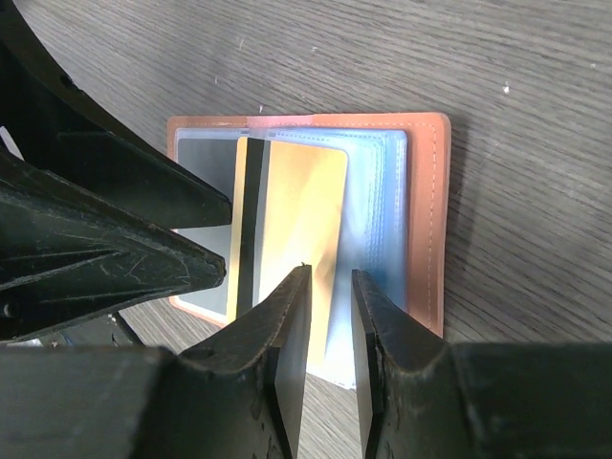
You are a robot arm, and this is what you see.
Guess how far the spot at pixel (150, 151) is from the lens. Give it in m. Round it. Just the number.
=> 0.18
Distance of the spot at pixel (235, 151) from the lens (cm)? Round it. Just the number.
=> 18
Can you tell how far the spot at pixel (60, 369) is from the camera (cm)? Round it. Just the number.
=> 3
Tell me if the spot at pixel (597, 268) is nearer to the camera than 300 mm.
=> yes
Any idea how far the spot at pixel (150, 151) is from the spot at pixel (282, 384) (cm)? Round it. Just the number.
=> 12
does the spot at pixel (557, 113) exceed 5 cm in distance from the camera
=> yes
